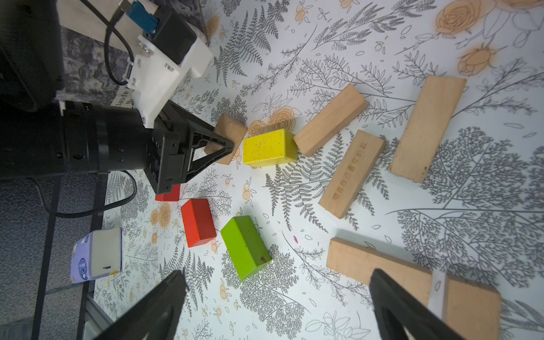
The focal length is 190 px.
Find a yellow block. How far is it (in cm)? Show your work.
Location: (269, 149)
Endpoints: (243, 152), (295, 144)
Apparent size = sqrt((295 - 243)^2 + (152 - 144)^2) = 53 px
True size ≈ 6.4 cm
Depth = focal length * true size / apparent size = 190 * 6.4 / 53 = 22.9 cm
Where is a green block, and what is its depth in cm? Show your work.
Location: (246, 248)
Endpoints: (230, 220), (257, 271)
Apparent size = sqrt((257 - 230)^2 + (271 - 220)^2) = 58 px
True size ≈ 6.3 cm
Depth = focal length * true size / apparent size = 190 * 6.3 / 58 = 20.6 cm
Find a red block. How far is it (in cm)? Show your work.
Location: (199, 227)
Endpoints: (184, 224), (212, 218)
Apparent size = sqrt((212 - 184)^2 + (224 - 218)^2) = 29 px
True size ≈ 4.0 cm
Depth = focal length * true size / apparent size = 190 * 4.0 / 29 = 26.2 cm
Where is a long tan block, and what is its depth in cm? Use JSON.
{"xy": [437, 102], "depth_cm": 14.5}
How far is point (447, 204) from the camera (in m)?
0.15
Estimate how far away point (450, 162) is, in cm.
14.8
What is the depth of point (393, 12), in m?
0.18
